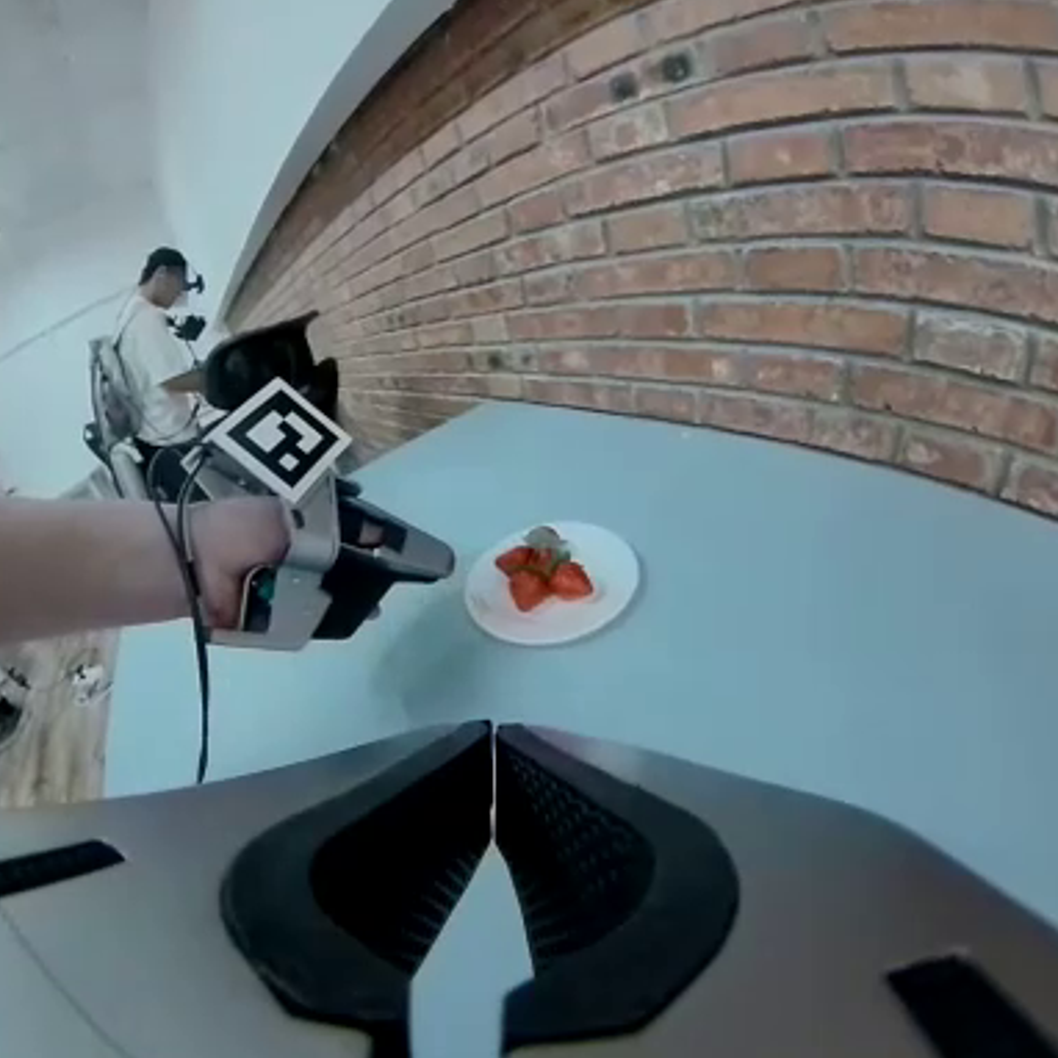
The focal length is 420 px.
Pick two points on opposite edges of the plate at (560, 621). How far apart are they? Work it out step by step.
Actual size ≈ 15.0 cm
Edges: (466, 583), (638, 583)
Apparent size = 638 - 466 = 172 px
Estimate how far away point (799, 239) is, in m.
0.32
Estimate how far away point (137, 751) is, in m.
0.30
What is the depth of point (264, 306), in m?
2.05
